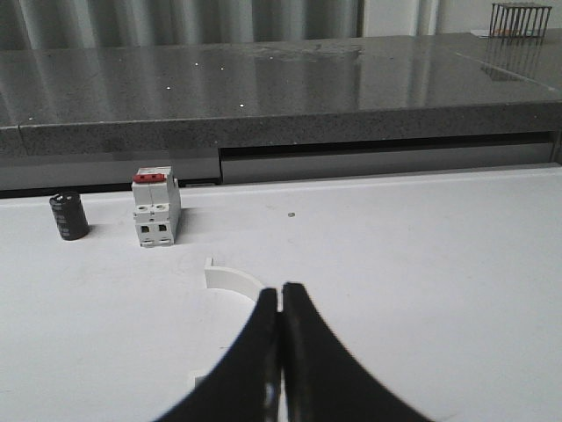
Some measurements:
Input: Can u tell how long the black cylinder at column 67, row 208 is
Answer in metres. Answer in a sentence.
Output: I make the black cylinder at column 67, row 208 about 0.051 m.
Input: From this vantage point, how far off is the black cylinder at column 67, row 208? Answer in metres. Tell me briefly.
Output: About 0.446 m from the camera.
